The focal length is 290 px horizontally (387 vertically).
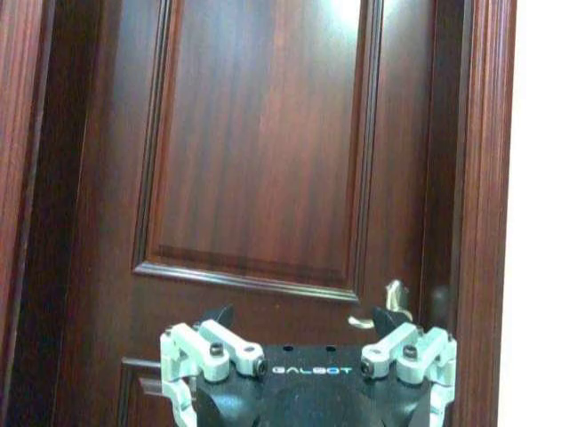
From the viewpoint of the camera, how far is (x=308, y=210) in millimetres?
560

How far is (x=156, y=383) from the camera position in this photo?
53.0cm

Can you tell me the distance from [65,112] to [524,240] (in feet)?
2.572

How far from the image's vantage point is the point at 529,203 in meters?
0.481

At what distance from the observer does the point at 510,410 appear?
461 millimetres

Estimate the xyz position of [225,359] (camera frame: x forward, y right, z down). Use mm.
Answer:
(126, -29, 48)

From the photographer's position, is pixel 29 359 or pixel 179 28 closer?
pixel 29 359

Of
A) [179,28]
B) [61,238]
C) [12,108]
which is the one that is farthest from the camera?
[179,28]

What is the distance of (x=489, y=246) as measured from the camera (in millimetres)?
454

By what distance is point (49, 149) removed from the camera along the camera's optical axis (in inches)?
18.10

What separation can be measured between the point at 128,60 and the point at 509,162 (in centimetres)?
70.5

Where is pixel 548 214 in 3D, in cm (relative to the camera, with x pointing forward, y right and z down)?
(48.1, 42.8, 0.0)

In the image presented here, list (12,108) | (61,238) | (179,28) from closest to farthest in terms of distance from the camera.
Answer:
(12,108)
(61,238)
(179,28)

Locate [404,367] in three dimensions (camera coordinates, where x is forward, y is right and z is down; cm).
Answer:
(12.0, 4.7, 4.7)

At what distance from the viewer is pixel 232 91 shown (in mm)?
567

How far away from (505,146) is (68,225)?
29.29 inches

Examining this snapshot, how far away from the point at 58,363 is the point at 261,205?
416mm

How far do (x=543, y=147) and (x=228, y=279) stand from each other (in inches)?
22.62

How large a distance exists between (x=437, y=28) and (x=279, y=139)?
0.360 meters

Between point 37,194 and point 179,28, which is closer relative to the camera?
point 37,194

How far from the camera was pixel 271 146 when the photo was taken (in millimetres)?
564

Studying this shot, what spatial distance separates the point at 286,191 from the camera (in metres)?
0.561

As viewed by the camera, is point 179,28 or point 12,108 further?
point 179,28
